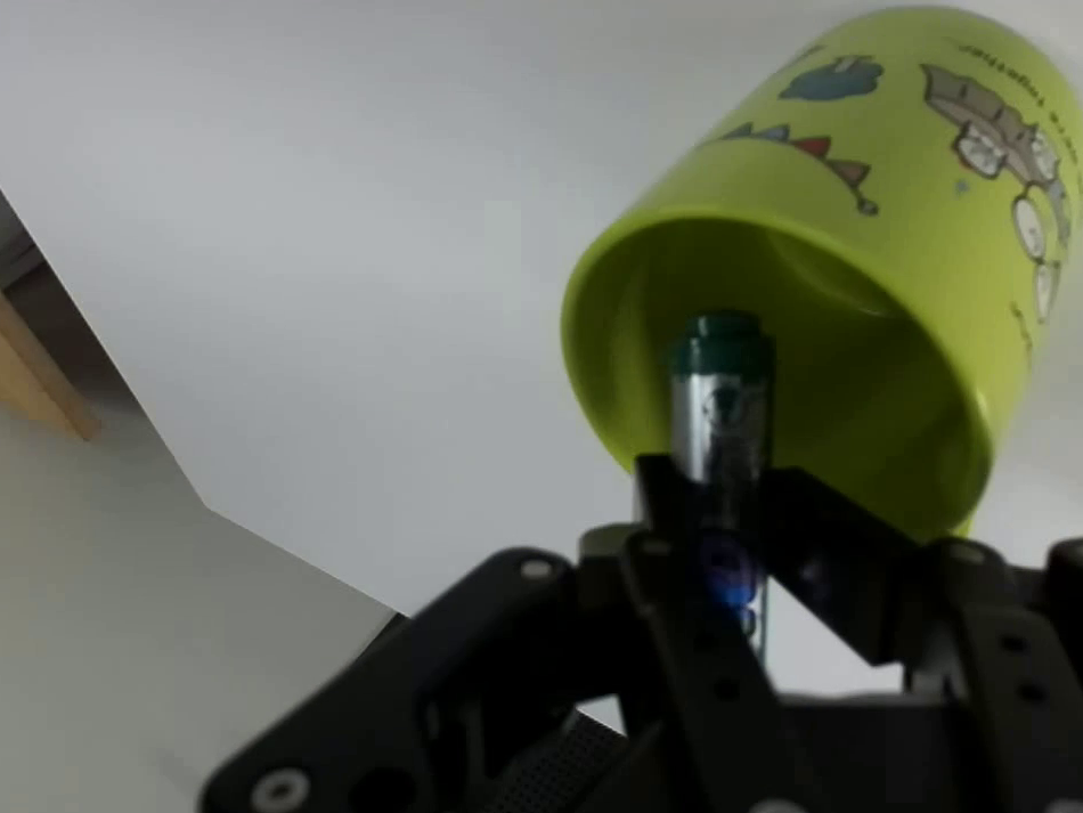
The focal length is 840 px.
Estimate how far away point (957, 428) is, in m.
0.173
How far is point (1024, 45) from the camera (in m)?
0.180
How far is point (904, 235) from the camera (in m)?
0.130
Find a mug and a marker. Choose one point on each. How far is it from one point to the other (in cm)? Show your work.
Mug: at (941, 184), depth ≈ 14.0 cm
Marker: at (723, 427), depth ≈ 16.0 cm
Offset in the image plane ≈ 5.3 cm
Depth offset = 16.0 - 14.0 = 2.0 cm
Distance = √(offset in the image plane² + depth offset²) = √(5.3² + 2.0²) = 5.7 cm
